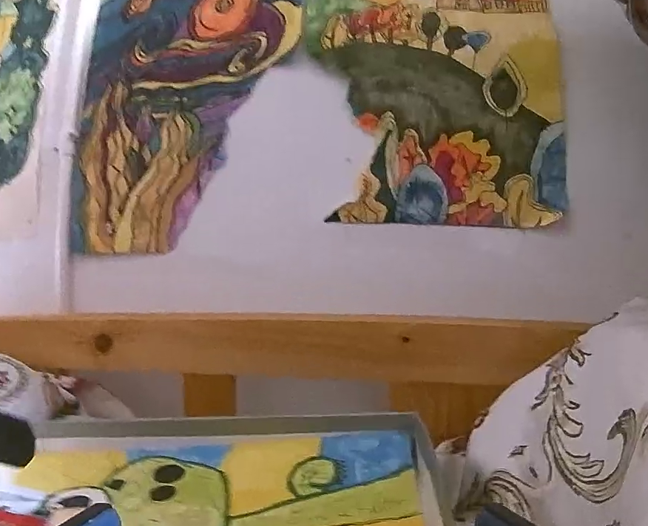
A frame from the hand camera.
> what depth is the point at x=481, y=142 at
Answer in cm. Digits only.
52.3
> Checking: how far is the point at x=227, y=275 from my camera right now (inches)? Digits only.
21.8
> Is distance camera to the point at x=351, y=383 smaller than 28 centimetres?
no
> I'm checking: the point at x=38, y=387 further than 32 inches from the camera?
no
